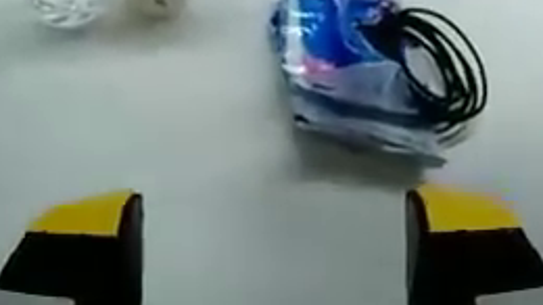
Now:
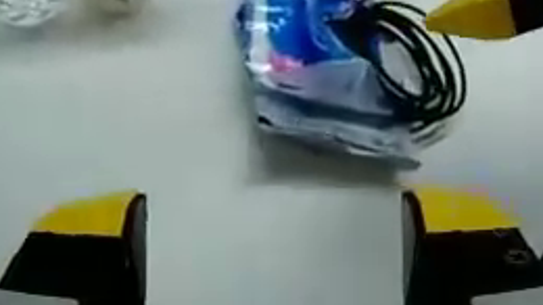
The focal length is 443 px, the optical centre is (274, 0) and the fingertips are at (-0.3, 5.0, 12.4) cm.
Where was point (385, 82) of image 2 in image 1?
[412, 84]
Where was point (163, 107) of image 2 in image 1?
[203, 106]
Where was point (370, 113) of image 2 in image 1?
[398, 113]
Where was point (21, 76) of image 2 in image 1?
[60, 76]
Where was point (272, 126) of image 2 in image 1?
[309, 124]
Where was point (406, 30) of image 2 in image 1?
[429, 35]
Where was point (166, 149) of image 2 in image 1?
[200, 148]
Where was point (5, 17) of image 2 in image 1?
[46, 19]
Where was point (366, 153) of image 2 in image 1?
[398, 150]
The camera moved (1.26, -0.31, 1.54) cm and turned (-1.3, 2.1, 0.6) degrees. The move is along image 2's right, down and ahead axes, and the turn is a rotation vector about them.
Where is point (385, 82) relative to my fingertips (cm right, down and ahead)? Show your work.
Same point in image 1: (412, 84)
Lens distortion: too large to triangulate
Estimated depth ~ 28.8 cm
Right of the camera ~ 7.5 cm
Down from the camera ~ 5.5 cm
Offset = (right, down, depth) - fingertips = (7.5, 5.5, 28.8) - (-0.3, 5.0, 12.4) = (7.8, 0.5, 16.4) cm
Would the fingertips close on that exact spot? no
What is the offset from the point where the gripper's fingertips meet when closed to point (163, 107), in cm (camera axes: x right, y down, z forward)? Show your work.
Same point in image 1: (203, 106)
Lens distortion: too large to triangulate
Estimated depth ~ 25.5 cm
Right of the camera ~ -6.6 cm
Down from the camera ~ 6.4 cm
Offset = (right, down, depth) - fingertips = (-6.6, 6.4, 25.5) - (-0.3, 5.0, 12.4) = (-6.3, 1.4, 13.1) cm
Would the fingertips close on that exact spot? no
